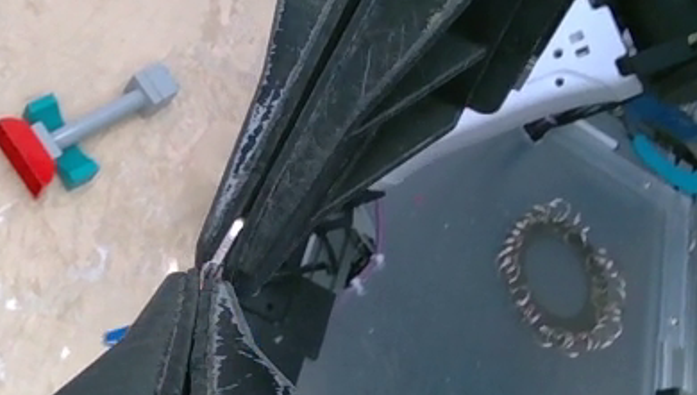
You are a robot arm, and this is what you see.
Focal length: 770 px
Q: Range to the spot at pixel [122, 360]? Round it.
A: 0.10 meters
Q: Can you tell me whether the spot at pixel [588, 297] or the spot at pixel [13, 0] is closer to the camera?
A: the spot at pixel [13, 0]
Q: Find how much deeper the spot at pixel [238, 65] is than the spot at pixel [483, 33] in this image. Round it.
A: 0.56 meters
